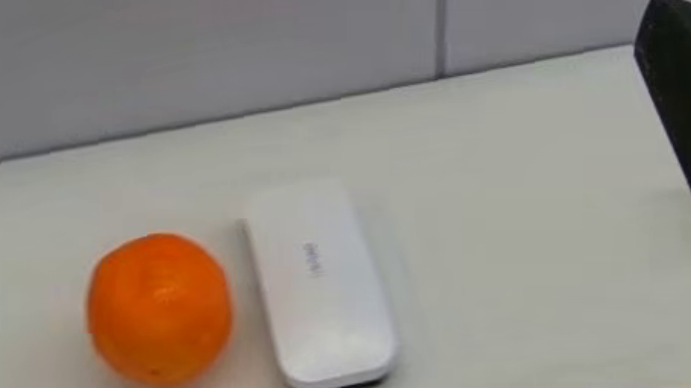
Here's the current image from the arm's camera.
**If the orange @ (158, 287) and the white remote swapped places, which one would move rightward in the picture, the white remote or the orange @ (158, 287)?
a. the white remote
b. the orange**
b.

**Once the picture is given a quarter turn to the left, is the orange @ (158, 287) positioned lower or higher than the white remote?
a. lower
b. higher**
a.

